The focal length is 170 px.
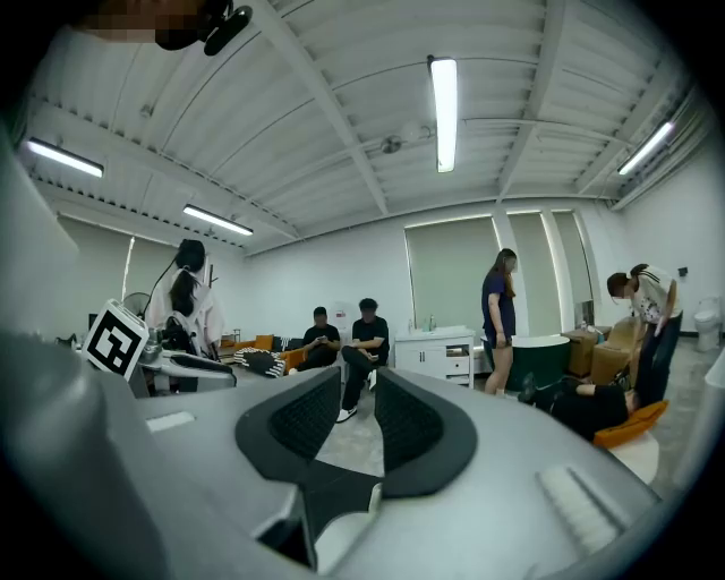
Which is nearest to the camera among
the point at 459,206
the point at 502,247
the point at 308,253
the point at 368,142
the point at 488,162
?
the point at 368,142

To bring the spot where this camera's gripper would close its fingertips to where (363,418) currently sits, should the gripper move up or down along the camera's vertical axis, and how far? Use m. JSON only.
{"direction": "down", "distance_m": 1.324}

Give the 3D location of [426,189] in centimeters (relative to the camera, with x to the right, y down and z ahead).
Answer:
(103.2, -138.1, 231.2)

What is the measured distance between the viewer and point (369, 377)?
1.486 m

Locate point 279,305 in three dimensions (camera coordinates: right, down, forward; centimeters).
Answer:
(-165.6, 50.6, 340.4)

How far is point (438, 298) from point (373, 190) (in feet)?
5.926

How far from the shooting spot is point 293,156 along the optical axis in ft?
5.299

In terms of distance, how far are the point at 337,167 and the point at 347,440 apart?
2.817 m

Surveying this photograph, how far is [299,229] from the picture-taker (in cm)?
325.7

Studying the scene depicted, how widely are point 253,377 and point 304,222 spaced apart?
2.878 metres

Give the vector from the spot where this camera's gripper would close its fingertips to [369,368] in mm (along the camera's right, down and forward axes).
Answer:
(120, 788, 1434)

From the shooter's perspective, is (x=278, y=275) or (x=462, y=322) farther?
(x=278, y=275)

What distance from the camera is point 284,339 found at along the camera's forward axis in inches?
124.28

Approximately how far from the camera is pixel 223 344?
3055 millimetres

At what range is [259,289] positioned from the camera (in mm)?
3662

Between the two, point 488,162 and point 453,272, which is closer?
point 488,162

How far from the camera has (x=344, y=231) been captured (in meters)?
3.127

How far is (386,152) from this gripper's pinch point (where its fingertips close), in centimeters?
170.5

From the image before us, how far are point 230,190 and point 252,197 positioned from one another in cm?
33.8

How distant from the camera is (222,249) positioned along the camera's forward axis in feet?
11.115

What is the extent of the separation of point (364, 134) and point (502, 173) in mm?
1990

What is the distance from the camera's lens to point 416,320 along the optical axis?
8.229ft

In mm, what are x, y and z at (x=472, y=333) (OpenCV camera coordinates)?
(1352, 618, 1756)

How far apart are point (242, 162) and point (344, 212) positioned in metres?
1.738

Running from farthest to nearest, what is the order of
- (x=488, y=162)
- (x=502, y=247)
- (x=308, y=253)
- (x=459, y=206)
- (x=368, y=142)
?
(x=308, y=253) → (x=459, y=206) → (x=502, y=247) → (x=488, y=162) → (x=368, y=142)

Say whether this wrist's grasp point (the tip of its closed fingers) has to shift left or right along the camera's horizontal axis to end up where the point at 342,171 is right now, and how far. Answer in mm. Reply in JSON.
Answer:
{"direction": "left", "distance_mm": 186}
